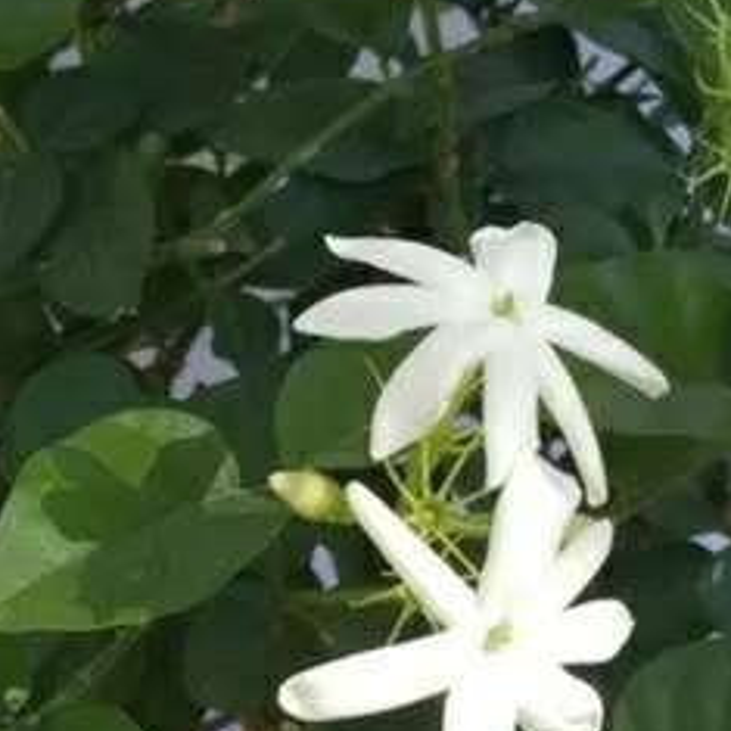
**Question:** Please tell me the depth of the flower petal located at (x=377, y=679) as seen from the camera. No need to be exact.
**Answer:** 37cm

**Question:** How long is the flower petal located at (x=377, y=679), as best you can tell? No need to be exact.
**Answer:** 2cm

